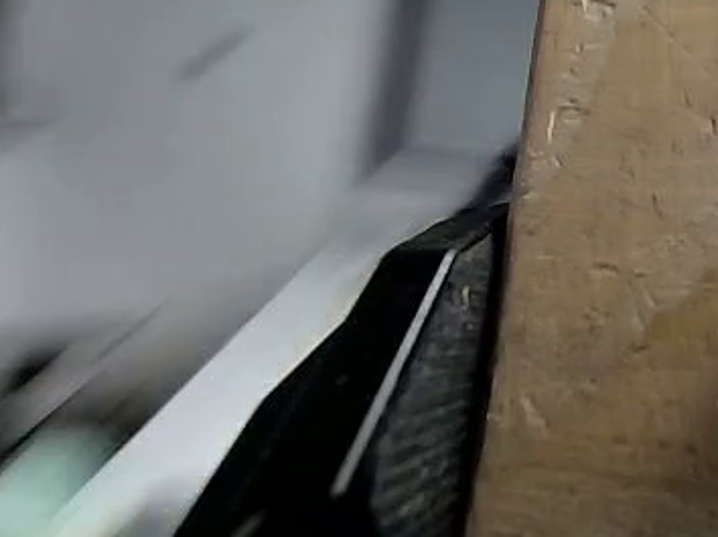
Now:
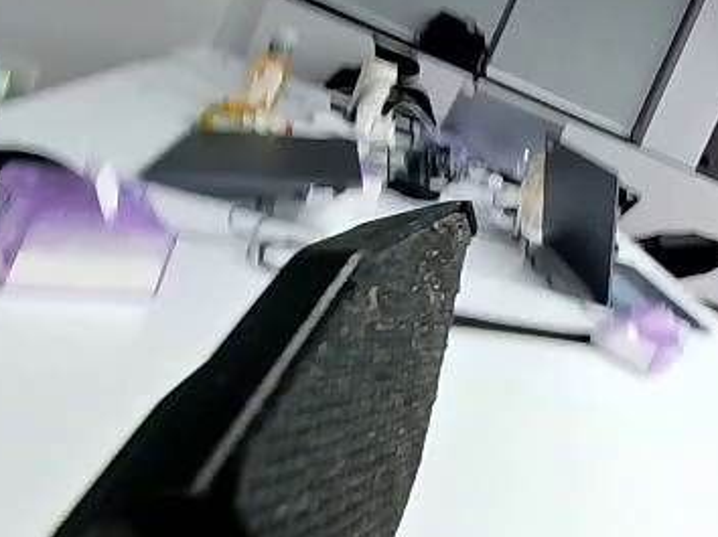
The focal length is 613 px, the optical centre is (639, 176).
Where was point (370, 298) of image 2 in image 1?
on the gripper
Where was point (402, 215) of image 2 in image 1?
on the gripper
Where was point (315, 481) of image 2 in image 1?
on the gripper
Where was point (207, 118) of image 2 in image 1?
hidden
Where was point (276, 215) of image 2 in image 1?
hidden
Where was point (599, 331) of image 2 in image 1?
out of view
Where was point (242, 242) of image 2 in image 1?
hidden
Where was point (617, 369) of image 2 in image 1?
out of view
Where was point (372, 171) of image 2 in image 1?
hidden
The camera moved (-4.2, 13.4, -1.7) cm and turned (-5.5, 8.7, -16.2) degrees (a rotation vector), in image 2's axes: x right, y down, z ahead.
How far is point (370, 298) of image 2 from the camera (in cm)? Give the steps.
In image 1: it moves with the camera, so can't triangulate
Estimated depth ≈ 6.9 cm
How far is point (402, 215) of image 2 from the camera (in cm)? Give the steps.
In image 1: it moves with the camera, so can't triangulate
Estimated depth ≈ 8.9 cm
